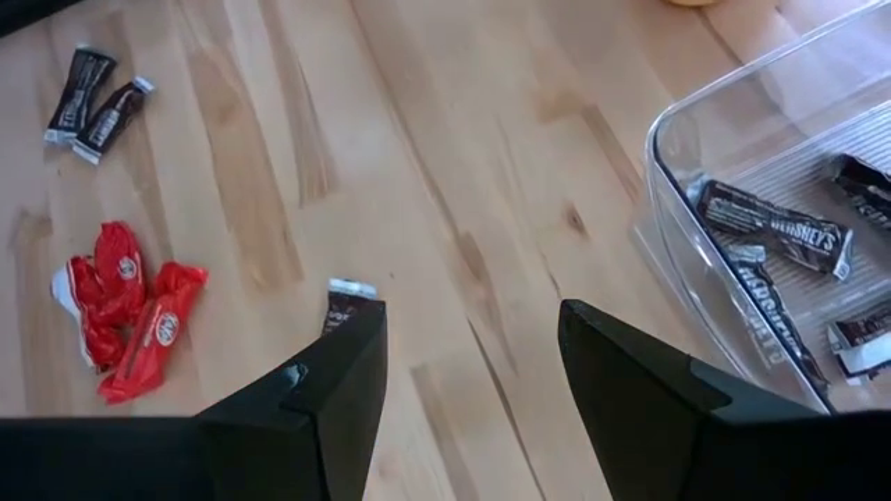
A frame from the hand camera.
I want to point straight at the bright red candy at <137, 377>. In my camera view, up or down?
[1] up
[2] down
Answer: 2
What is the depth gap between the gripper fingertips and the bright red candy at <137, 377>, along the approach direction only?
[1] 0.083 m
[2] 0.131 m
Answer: 2
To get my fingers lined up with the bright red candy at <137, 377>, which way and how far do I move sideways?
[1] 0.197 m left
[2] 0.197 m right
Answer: 1
